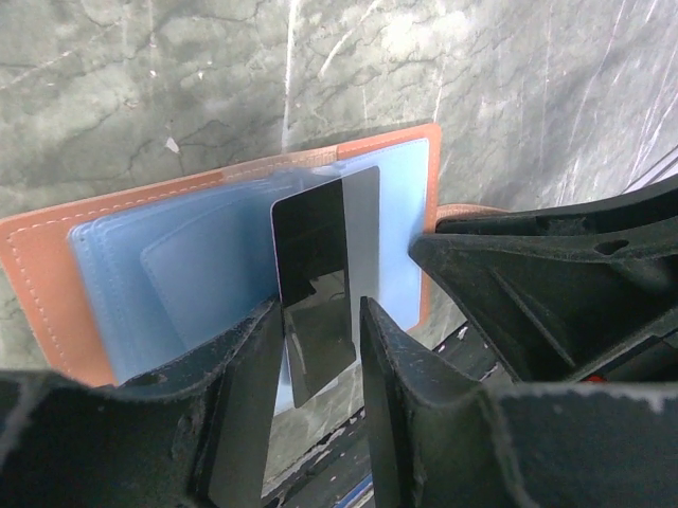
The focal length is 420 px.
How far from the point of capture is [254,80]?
12.5cm

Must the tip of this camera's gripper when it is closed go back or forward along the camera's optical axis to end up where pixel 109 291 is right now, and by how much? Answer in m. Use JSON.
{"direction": "back", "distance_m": 0.033}

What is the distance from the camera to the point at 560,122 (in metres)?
0.252

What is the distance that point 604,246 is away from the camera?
0.132 metres

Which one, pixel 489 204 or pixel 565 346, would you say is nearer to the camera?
pixel 565 346

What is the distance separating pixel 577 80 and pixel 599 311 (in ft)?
0.564

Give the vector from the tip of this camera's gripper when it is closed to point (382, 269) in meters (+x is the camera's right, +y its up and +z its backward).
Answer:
(0.019, 0.013, -0.034)

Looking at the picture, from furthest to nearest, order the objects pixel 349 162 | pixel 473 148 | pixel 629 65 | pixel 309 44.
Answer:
pixel 629 65 > pixel 473 148 > pixel 349 162 > pixel 309 44

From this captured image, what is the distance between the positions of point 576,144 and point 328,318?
244mm

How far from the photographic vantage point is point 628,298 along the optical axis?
134mm

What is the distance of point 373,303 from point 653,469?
0.113 meters

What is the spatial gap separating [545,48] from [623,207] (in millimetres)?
108

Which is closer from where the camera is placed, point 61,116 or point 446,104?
point 61,116

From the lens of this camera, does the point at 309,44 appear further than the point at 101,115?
Yes

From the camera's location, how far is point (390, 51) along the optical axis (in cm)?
15.2

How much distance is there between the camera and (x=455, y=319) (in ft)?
0.836

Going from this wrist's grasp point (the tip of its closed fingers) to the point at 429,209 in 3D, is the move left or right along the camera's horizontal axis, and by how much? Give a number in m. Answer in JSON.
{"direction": "right", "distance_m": 0.042}

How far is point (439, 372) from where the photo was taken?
0.083 meters

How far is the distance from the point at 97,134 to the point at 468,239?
133 millimetres

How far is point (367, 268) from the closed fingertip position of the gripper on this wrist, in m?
0.030

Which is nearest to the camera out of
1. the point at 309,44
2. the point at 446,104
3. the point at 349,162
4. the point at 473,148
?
the point at 309,44

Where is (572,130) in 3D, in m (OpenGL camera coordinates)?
(0.151, 0.081, -0.264)

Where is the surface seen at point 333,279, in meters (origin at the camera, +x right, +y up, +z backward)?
(-0.002, -0.009, -0.158)

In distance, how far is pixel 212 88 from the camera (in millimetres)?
118

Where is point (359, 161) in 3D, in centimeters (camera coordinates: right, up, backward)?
(0.8, 3.6, -15.6)

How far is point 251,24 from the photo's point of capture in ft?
0.389

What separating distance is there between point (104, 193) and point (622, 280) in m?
0.159
